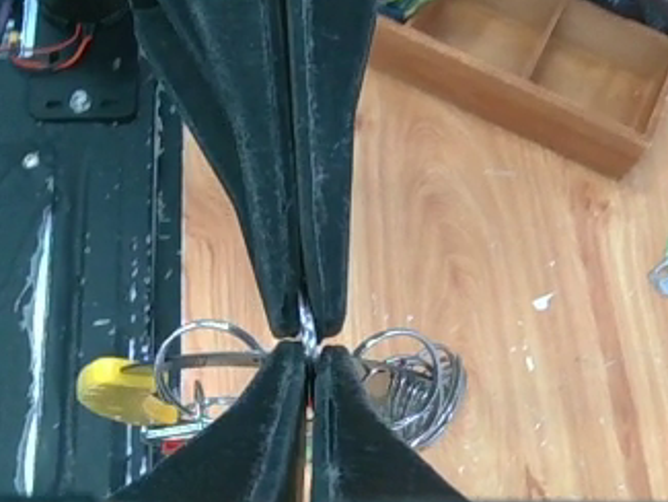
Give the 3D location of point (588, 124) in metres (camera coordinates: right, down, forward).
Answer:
(0.164, -0.081, 0.512)

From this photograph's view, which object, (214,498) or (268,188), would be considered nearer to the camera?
(214,498)

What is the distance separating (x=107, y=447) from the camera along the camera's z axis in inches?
17.82

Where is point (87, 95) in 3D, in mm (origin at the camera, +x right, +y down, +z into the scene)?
(-164, -103, 535)

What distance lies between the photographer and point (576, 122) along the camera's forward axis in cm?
51.7

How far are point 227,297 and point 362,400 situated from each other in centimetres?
38.5

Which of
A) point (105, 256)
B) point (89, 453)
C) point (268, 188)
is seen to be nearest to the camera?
point (268, 188)

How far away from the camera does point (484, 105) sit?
21.40 inches

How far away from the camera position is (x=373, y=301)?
0.497 m

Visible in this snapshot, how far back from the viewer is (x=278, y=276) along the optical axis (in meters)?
0.134

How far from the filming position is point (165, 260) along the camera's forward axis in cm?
50.1

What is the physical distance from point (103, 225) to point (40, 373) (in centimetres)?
9.9

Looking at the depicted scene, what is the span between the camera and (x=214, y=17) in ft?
0.390

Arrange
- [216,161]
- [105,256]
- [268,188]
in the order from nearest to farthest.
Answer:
[268,188] → [216,161] → [105,256]

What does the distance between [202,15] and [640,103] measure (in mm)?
509

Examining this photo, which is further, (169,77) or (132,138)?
(132,138)

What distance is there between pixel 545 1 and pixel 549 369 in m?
0.256

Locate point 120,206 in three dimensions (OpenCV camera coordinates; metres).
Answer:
(-0.136, -0.028, 0.511)

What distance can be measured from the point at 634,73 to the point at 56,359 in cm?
43.6

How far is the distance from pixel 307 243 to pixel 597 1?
47.8 centimetres

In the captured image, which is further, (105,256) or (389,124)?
(389,124)

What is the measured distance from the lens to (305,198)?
0.428ft

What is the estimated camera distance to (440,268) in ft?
1.672
